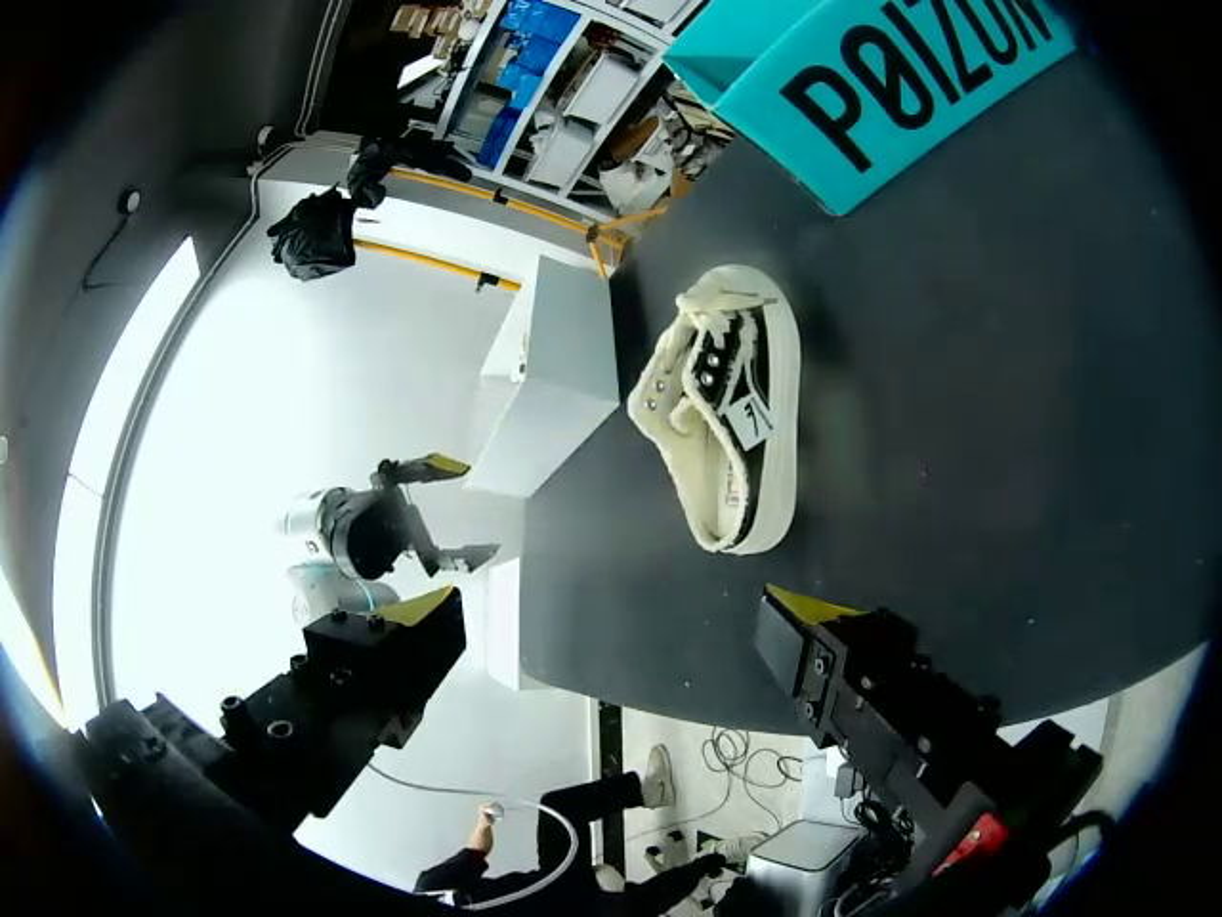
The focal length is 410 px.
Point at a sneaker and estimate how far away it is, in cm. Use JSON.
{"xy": [715, 396], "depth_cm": 26.9}
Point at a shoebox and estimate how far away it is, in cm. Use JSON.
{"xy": [548, 377], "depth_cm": 51.8}
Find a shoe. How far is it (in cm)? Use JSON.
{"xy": [659, 778], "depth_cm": 119.5}
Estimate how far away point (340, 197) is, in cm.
105.5
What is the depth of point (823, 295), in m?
0.284
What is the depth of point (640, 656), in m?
0.406
